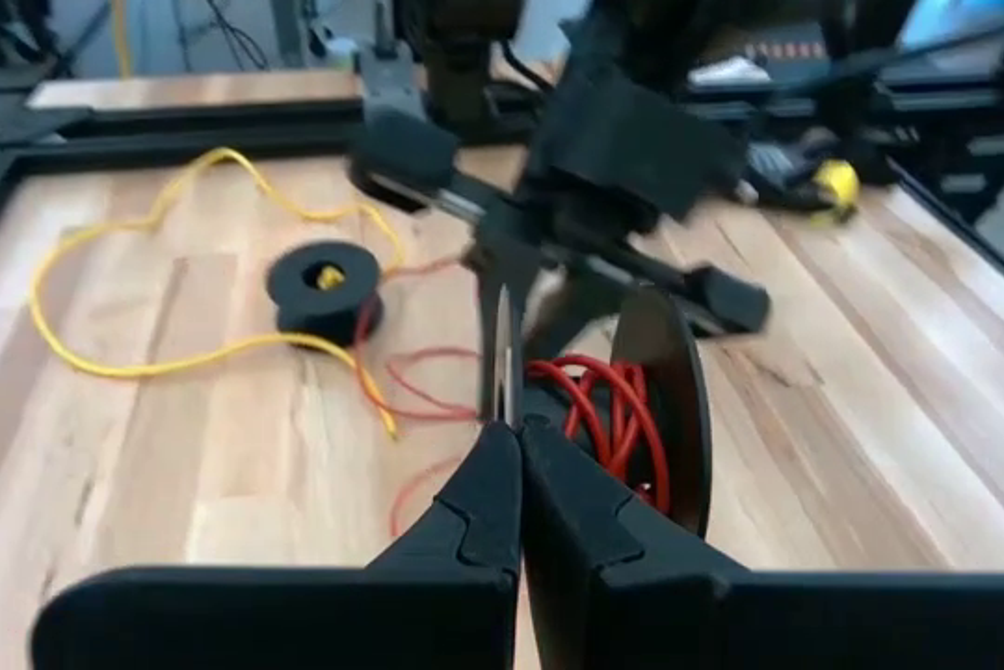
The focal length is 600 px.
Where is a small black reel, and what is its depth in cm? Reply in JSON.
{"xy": [322, 280], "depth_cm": 36.9}
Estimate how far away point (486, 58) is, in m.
0.496
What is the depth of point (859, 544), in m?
0.287
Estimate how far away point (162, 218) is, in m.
0.456
